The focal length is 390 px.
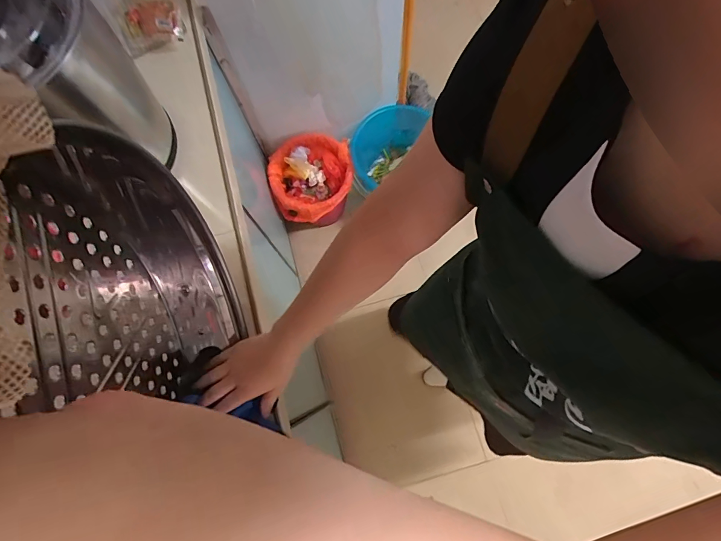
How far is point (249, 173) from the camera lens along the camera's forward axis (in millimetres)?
1235

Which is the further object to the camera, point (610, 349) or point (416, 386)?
point (416, 386)

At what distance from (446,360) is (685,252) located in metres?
0.641

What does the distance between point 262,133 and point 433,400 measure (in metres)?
1.068

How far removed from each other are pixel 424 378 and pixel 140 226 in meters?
1.070

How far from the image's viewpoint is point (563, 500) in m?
1.201

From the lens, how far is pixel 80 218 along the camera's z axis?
0.393m

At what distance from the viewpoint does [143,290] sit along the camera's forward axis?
0.494m

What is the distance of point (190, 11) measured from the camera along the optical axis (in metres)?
0.750

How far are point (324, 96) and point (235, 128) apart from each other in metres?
0.298

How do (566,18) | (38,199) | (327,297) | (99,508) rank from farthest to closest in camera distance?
1. (327,297)
2. (38,199)
3. (566,18)
4. (99,508)

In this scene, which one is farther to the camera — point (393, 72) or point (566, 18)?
point (393, 72)

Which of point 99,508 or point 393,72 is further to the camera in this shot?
point 393,72

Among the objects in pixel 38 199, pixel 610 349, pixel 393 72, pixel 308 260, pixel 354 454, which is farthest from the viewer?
pixel 308 260

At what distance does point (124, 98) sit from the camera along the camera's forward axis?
57.6cm

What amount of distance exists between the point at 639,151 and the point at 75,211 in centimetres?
46.5

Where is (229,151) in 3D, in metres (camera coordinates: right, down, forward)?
(-0.386, -0.348, 1.147)

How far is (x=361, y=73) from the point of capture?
1032mm

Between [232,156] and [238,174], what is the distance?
5.9 cm

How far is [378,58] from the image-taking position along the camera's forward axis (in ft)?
3.360

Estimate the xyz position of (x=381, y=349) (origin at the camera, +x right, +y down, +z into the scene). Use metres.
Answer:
(0.071, 0.269, 1.331)

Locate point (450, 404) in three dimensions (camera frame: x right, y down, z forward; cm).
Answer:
(31.2, 46.2, 134.9)

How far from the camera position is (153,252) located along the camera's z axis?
0.545 m
